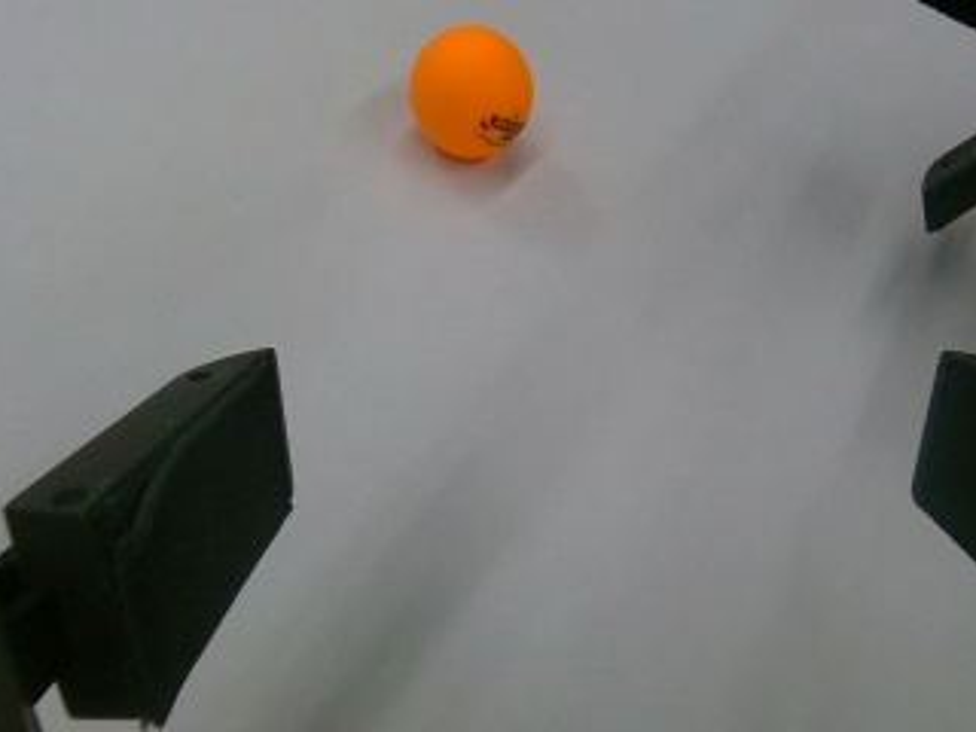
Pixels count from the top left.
### How far should the jaws open to grab the orange ball @ [471, 77]?
[a] 23 mm [b] 38 mm
b

